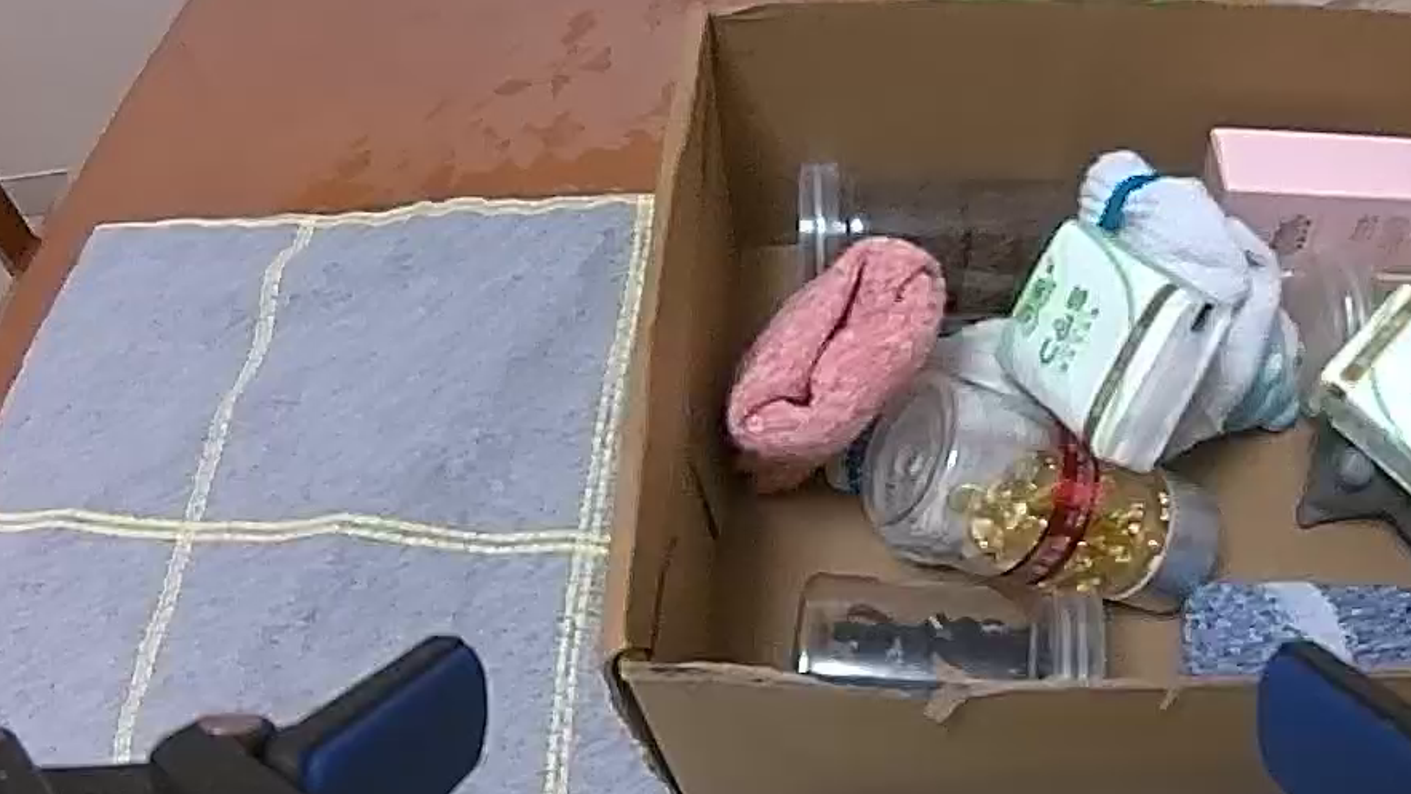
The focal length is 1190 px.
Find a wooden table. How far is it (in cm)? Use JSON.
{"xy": [440, 15], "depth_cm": 54.2}
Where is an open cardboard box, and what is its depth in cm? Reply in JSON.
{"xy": [1095, 758], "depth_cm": 23.9}
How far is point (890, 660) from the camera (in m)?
0.282
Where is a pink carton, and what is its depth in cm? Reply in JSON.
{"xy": [1335, 190], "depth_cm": 35.8}
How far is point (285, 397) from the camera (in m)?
0.390
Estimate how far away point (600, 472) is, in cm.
37.2
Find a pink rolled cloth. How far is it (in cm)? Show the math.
Pixel: (831, 358)
Endpoints: (737, 455), (934, 258)
Apparent span = √((934 - 737)² + (455 - 258)²) = 279 px
Physical span ≈ 7.2 cm
Depth = focal length × physical span / apparent span = 1190 × 7.2 / 279 = 30.7 cm
